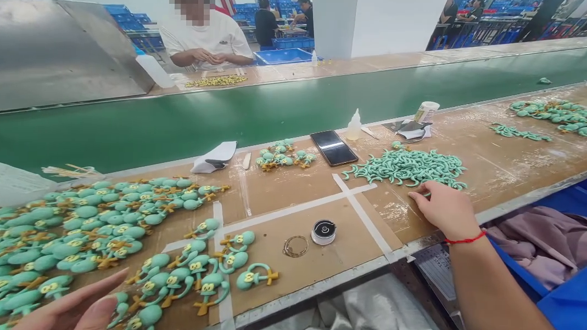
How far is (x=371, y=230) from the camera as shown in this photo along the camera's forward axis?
0.283 m

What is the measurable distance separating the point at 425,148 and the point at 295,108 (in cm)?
116.9

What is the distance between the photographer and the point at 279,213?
1.108ft

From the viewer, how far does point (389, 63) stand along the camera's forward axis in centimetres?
106.0

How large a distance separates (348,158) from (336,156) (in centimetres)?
3.1

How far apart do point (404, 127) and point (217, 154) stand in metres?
0.539

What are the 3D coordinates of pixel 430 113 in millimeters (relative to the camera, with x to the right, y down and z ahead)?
(407, -204, 451)

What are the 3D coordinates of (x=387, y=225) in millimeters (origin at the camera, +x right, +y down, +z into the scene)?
(167, 145, 286)

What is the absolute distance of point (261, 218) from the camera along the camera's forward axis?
337 millimetres

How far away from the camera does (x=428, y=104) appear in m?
0.452

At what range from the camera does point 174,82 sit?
3.325ft

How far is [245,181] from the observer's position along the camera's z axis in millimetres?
416

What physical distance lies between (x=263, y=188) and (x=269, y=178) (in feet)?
0.114

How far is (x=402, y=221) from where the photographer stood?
0.288m

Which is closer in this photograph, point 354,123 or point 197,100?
point 354,123

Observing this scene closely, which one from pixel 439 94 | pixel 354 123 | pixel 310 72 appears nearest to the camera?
pixel 354 123

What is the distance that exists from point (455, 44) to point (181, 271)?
644.8 centimetres

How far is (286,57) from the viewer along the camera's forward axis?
1.632 meters

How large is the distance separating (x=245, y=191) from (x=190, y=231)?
0.400ft

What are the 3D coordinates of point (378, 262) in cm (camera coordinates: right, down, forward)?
(13.3, 20.4, 25.3)

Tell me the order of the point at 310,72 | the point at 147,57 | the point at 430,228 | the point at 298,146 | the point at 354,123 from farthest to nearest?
the point at 310,72 > the point at 147,57 > the point at 298,146 > the point at 354,123 > the point at 430,228

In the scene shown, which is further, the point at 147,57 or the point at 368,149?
the point at 147,57

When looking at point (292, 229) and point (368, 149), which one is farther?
point (368, 149)
